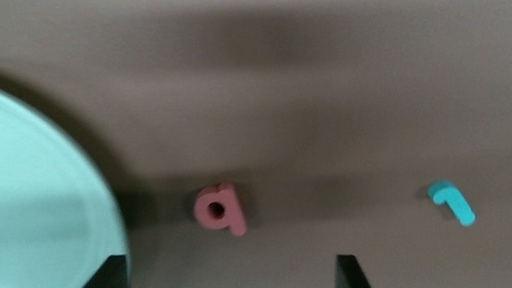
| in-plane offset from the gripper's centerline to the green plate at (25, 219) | 12.0 centimetres to the left and 0.0 centimetres up |
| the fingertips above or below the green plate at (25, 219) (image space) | below |
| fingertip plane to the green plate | 5.6 centimetres |
